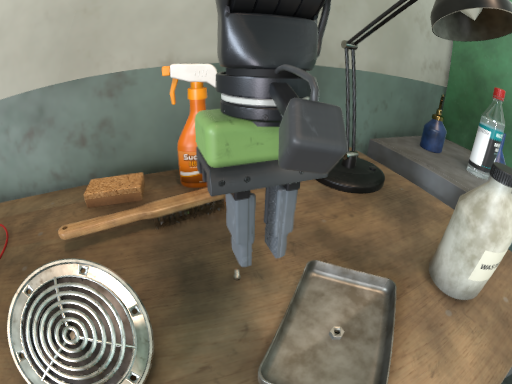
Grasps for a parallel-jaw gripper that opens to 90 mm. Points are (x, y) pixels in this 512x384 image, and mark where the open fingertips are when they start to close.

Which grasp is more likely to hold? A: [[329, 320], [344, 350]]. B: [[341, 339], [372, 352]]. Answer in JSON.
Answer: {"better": "A", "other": "finger_hits_object"}

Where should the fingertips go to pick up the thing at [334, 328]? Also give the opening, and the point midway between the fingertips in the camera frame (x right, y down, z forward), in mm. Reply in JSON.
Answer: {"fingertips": [[319, 328], [350, 342]], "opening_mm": 35, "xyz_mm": [79, 143, 230]}

